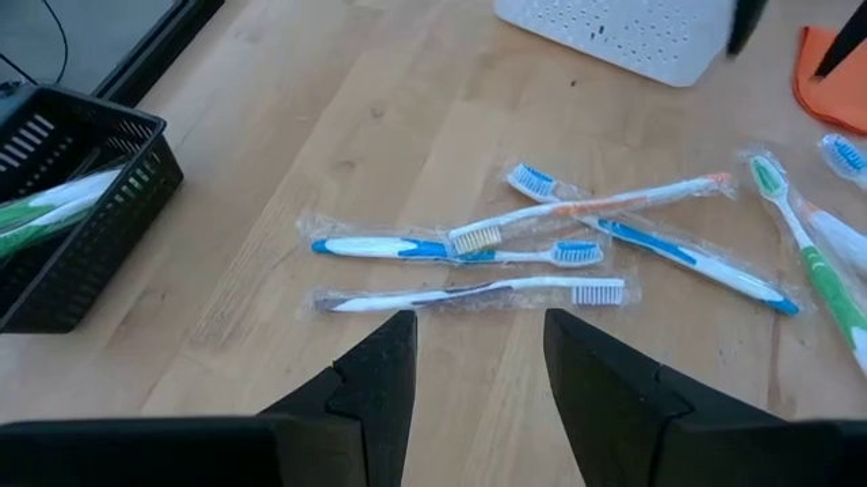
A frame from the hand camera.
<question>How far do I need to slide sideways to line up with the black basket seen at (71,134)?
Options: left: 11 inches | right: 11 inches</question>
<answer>left: 11 inches</answer>
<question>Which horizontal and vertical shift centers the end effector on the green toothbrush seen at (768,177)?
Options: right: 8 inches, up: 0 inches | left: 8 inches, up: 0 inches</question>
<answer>right: 8 inches, up: 0 inches</answer>
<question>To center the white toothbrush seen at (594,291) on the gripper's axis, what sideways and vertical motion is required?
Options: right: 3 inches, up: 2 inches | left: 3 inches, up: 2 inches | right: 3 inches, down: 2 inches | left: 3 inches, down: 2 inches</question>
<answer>right: 3 inches, down: 2 inches</answer>
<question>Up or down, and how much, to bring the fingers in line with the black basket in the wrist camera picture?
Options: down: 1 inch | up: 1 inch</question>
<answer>up: 1 inch</answer>
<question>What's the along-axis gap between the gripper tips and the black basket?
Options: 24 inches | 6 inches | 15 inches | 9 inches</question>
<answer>9 inches</answer>
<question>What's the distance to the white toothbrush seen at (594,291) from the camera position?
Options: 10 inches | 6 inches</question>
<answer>10 inches</answer>
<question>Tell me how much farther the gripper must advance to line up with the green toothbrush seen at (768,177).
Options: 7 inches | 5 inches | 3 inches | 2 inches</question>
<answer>7 inches</answer>
